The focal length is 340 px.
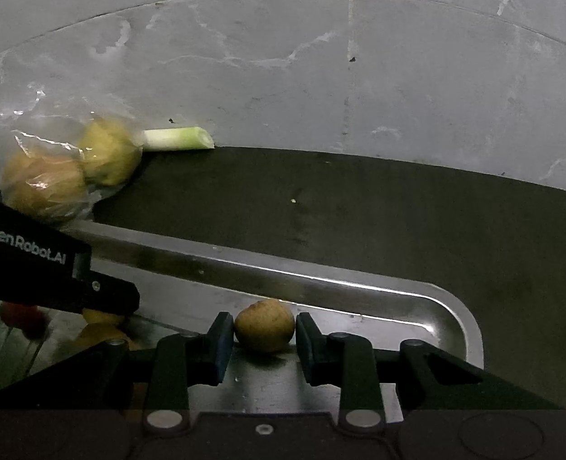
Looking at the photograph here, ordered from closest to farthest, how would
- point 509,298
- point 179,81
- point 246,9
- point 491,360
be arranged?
point 491,360 → point 509,298 → point 246,9 → point 179,81

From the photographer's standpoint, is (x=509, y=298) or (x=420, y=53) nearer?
(x=509, y=298)

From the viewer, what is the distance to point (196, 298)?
0.639 feet

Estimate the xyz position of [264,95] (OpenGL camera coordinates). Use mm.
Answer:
(-14, 109, -259)

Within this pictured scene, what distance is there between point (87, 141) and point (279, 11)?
0.183 metres

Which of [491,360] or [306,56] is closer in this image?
[491,360]

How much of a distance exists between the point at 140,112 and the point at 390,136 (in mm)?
225

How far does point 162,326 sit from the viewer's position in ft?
0.598

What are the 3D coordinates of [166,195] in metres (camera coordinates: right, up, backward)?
(-0.093, 0.028, -0.260)

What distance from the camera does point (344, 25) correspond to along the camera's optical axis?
20.6cm

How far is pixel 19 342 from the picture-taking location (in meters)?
0.169

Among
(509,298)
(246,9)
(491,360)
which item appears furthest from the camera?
(246,9)

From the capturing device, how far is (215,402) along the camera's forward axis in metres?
0.152

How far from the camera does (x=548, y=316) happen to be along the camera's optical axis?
171mm

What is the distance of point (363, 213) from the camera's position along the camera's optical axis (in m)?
0.238

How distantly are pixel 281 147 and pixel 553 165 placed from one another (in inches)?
10.26

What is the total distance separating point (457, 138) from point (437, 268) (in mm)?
120

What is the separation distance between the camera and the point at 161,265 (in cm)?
20.6

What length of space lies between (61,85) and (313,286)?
30.7cm

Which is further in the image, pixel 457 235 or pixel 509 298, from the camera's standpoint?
pixel 457 235

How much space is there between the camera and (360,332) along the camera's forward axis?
17.7cm

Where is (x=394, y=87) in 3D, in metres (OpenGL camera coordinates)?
(0.086, 0.109, -0.233)

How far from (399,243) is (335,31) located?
6.15 inches
